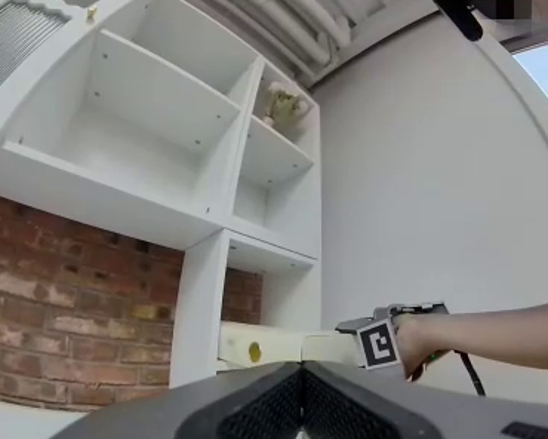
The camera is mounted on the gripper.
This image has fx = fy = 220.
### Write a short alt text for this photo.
Hand-held device beside white shelving

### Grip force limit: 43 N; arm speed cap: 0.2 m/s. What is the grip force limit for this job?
43 N

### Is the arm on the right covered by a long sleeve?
No, it's bare.

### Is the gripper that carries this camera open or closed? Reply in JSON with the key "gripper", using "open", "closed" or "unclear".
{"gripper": "closed"}

### what depth is point (319, 282) at
Approximately 23.2 inches.

### The shelf near (196, 140): less than 60 inches from camera? (yes/no)
Yes.

